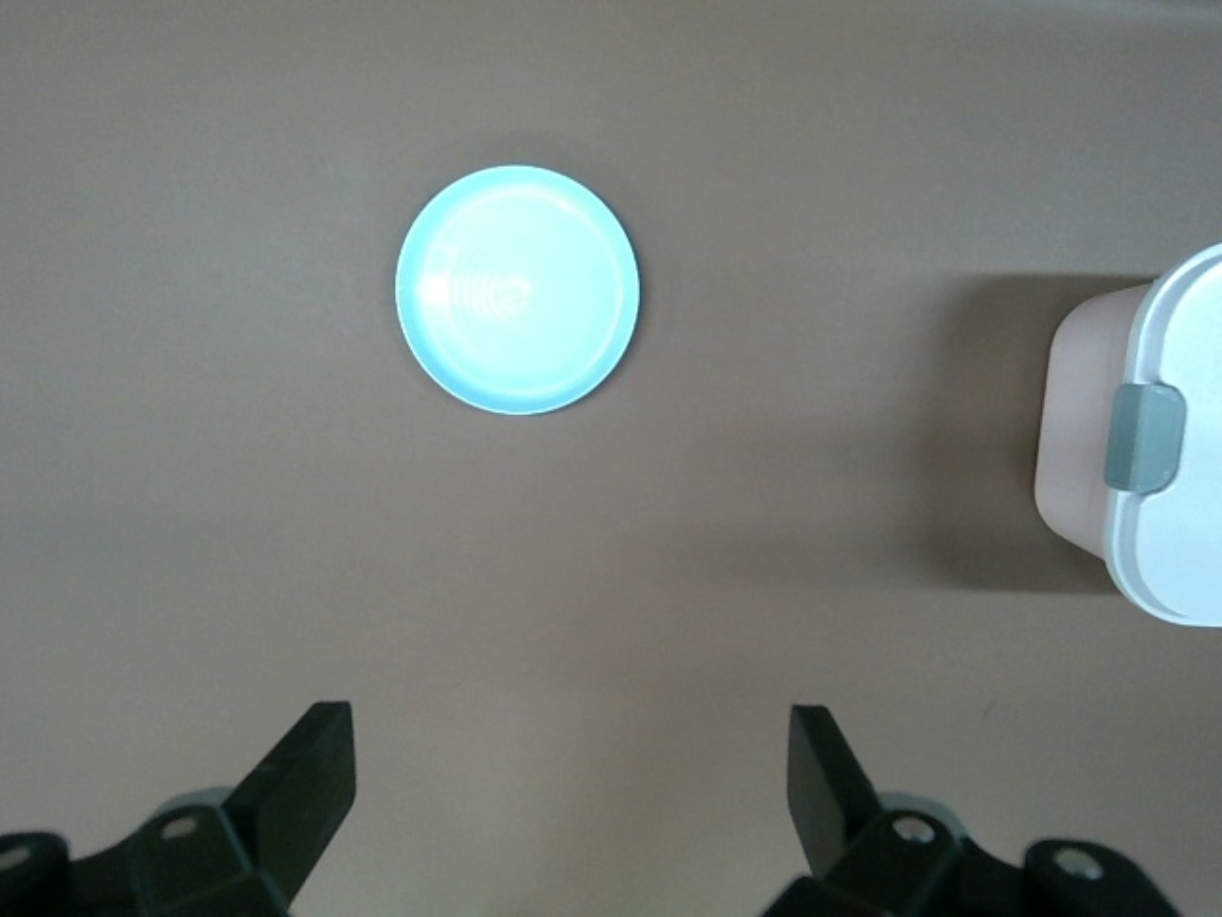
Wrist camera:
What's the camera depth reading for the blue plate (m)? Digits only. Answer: 0.574
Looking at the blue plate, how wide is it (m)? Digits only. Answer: 0.187
